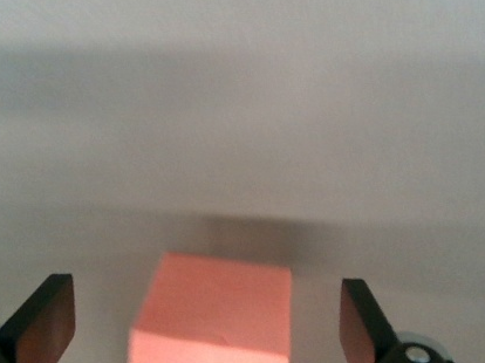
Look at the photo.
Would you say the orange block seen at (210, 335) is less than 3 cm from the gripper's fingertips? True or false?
true
